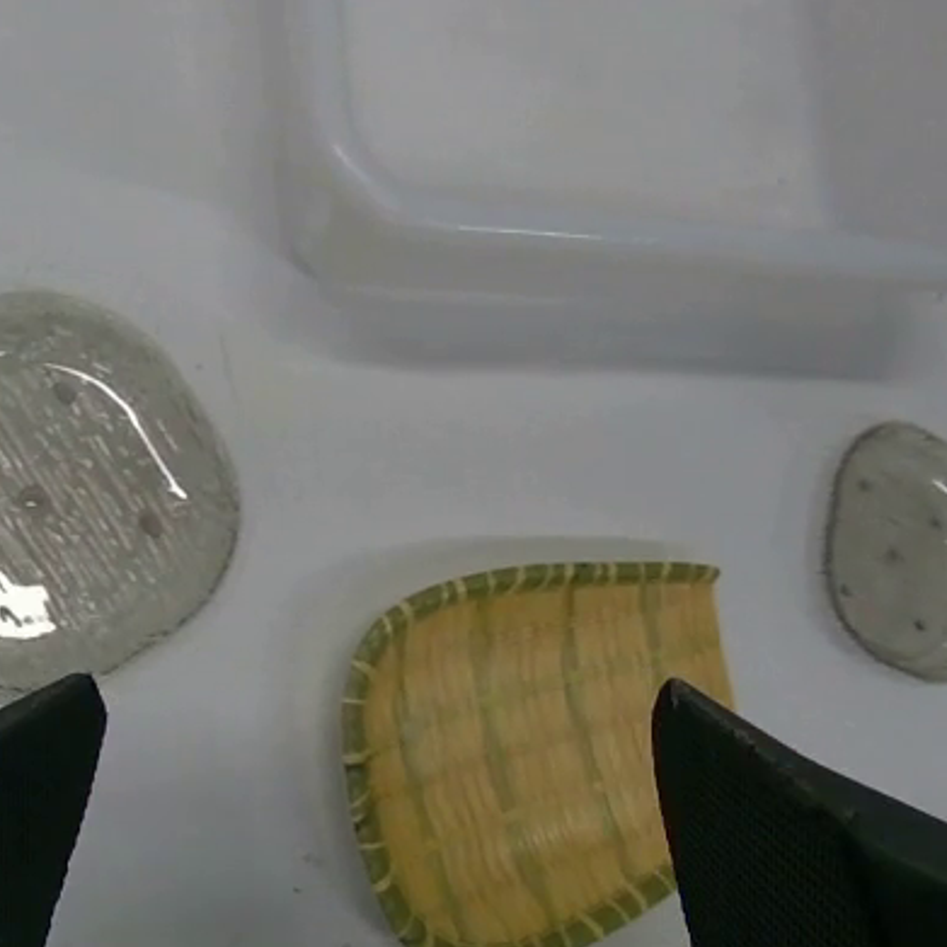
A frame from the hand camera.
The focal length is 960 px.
Q1. hey, is the tan plate at 502,689 to the right of the gripper right now? (yes/no)
A1. Yes

Q2. From the gripper, is the round translucent greyish plate at 18,488 toward the right or left edge of the image?
A2. Left

Q3. in the photo, does the round translucent greyish plate at 18,488 have to go down or up to get to the tan plate at 502,689?
A3. Down

Q4. gripper goes 10 centimeters forward, fingertips past the round translucent greyish plate at 18,488? (yes/no)
A4. No

